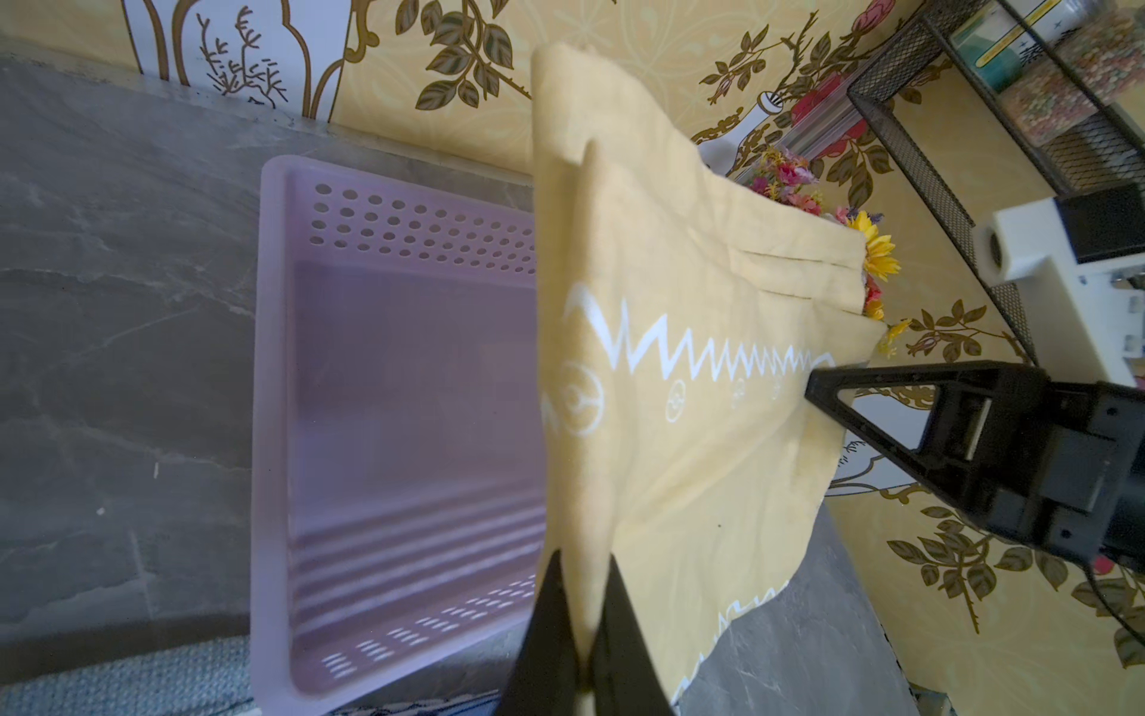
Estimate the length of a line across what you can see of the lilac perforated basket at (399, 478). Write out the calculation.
True size ≈ 26.2 cm
Edges: (396, 677), (401, 182)
Size in the image = √((401 - 396)² + (677 - 182)²) = 495 px
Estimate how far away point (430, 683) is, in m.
0.233
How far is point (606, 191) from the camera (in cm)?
8.5
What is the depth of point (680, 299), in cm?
11.9
